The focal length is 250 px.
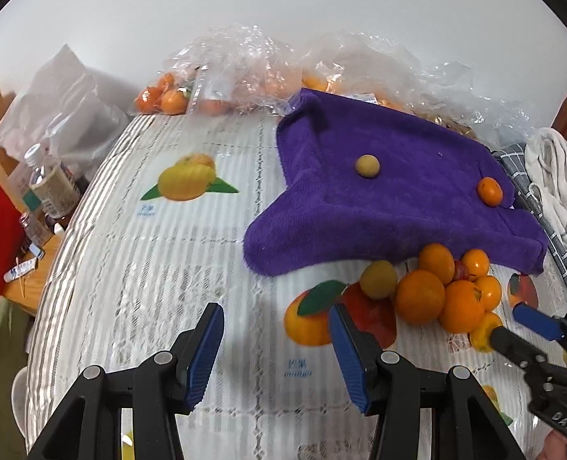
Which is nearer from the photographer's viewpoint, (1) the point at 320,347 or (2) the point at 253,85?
(1) the point at 320,347

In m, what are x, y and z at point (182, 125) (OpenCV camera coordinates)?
(-0.122, -0.130, 0.276)

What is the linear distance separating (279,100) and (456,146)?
0.283m

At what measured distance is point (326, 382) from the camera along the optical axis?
0.134 meters

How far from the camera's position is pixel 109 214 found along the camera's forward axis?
188mm

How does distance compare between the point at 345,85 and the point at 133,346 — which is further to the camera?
the point at 345,85

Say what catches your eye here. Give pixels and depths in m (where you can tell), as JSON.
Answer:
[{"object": "purple towel", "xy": [404, 190], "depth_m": 0.244}, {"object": "small orange", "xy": [490, 192], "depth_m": 0.249}, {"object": "small yellow-green fruit", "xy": [368, 166], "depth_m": 0.232}, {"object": "grey checked cloth", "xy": [544, 215]}, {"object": "white cloth", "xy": [560, 190]}]

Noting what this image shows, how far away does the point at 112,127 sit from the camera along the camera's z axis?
346 millimetres

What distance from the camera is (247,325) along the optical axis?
0.152 m

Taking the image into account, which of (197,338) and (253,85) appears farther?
(253,85)

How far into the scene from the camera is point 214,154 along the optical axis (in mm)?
247

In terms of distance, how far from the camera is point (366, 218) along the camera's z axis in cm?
17.1

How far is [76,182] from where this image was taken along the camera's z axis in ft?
0.983

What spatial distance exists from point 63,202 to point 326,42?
44.8 centimetres

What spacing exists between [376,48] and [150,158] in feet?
1.148

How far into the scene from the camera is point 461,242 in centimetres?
18.4

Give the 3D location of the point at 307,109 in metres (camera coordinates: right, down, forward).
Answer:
(0.026, -0.126, 0.243)

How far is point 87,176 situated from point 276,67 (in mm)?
341
